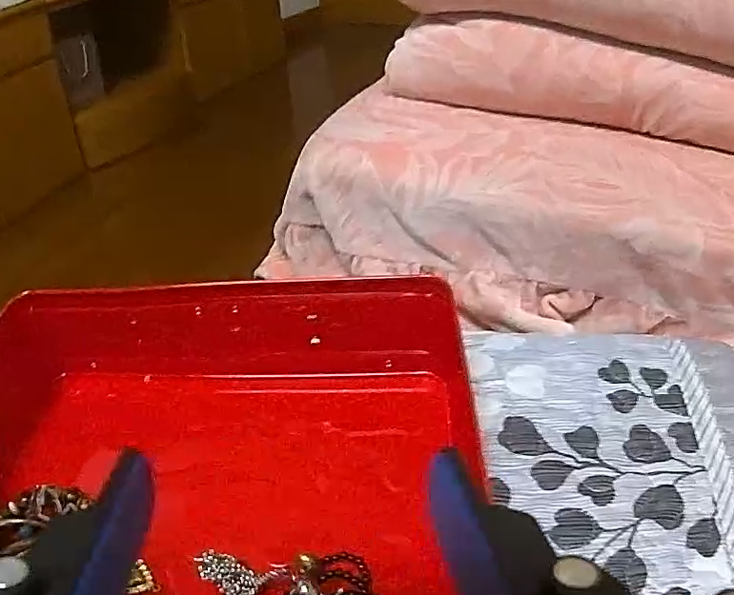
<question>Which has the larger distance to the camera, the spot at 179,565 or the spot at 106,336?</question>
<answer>the spot at 106,336</answer>
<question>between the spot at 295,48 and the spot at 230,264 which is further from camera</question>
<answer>the spot at 295,48</answer>
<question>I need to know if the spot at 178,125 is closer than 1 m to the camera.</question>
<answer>no</answer>
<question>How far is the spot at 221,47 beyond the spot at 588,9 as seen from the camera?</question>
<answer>1.57 m</answer>
